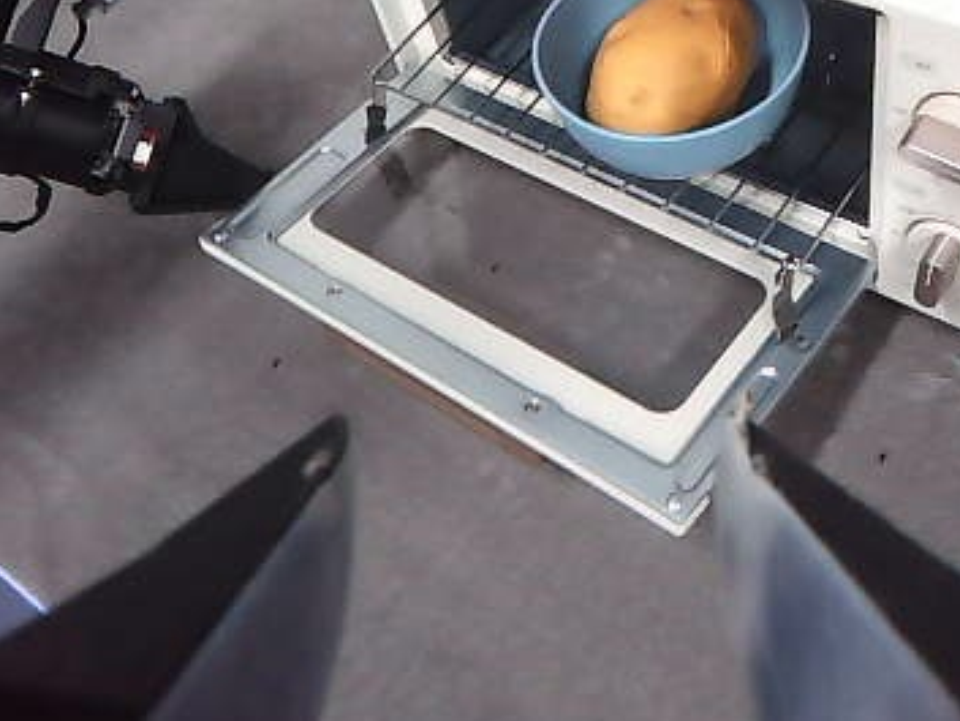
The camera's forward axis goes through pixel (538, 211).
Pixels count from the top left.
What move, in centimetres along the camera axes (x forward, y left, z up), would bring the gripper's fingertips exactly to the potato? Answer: (37.9, -5.9, 9.0)
